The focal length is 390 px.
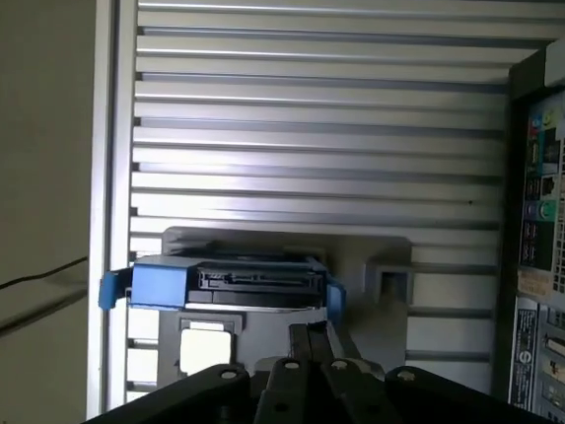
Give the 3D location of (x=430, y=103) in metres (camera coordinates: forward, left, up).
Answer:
(0.338, -0.129, 0.095)

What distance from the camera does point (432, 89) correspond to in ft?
1.11

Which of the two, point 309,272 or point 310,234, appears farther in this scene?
point 310,234

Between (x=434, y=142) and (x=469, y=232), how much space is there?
0.278 feet

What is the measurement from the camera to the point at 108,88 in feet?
1.12

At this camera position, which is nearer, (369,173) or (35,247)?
(369,173)

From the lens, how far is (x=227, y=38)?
13.37 inches

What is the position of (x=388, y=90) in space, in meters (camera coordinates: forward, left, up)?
(0.338, -0.092, 0.106)

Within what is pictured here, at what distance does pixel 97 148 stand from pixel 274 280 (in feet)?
0.79

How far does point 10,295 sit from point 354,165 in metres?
1.25

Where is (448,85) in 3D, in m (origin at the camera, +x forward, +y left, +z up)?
(0.338, -0.144, 0.110)

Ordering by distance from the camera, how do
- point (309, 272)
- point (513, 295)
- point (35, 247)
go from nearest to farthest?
point (309, 272)
point (513, 295)
point (35, 247)

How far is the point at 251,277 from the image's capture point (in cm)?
19.1

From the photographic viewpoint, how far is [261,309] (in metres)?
0.19

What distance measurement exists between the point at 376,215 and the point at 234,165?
13.2 centimetres

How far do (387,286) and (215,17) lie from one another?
0.28 meters

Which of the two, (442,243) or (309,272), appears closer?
(309,272)

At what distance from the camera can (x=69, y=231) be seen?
1158 millimetres

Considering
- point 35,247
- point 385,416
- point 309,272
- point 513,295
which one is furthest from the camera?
point 35,247

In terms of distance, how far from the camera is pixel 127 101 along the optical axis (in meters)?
0.34

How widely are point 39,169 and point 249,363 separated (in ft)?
3.67

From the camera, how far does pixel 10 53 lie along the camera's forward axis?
1161mm

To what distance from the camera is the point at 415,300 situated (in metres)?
0.34
